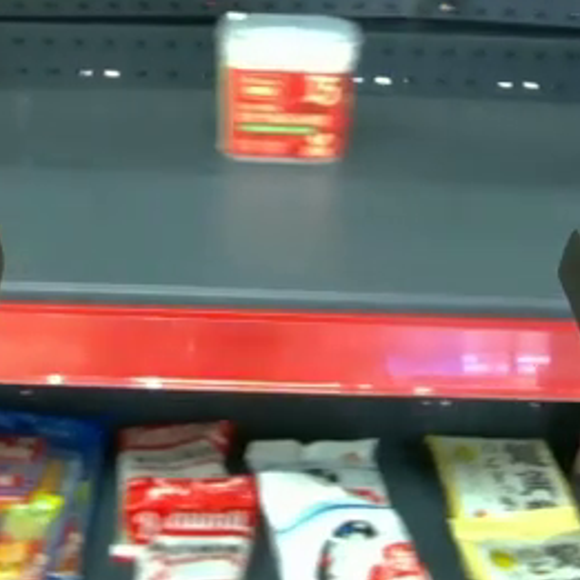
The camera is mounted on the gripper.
Question: Give me the range from the camera to the matching tub.
Answer: Roughly 465 millimetres

Question: What's the grasp width for the matching tub?
Answer: Roughly 86 millimetres

